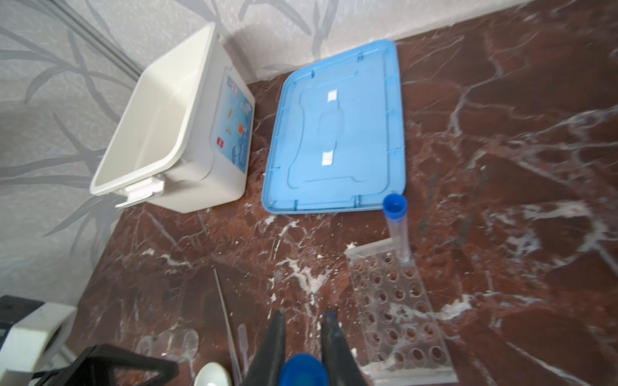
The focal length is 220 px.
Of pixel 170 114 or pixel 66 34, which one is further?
pixel 66 34

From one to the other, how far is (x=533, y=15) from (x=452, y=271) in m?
0.389

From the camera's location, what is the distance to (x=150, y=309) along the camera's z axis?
0.436 m

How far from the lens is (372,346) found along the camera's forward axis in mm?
263

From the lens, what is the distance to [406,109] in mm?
375

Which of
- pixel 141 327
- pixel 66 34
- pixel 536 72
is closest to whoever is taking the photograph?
pixel 536 72

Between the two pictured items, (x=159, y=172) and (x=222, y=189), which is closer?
(x=159, y=172)

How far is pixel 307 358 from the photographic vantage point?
0.246 ft

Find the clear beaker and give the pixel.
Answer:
(169, 342)

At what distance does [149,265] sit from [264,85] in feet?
1.647

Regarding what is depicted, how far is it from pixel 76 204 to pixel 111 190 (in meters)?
0.424

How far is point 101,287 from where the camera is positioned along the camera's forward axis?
53.4 centimetres

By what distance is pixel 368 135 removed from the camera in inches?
14.87

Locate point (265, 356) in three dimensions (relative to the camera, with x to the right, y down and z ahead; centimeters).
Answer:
(-1.4, 4.8, 6.8)

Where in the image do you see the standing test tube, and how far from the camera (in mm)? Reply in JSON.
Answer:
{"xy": [397, 227], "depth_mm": 177}

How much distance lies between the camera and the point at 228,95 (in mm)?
439

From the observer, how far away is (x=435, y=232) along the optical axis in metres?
0.285

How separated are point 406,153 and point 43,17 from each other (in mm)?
929

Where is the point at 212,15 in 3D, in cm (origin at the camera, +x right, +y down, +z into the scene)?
(-23.2, -39.9, 51.7)
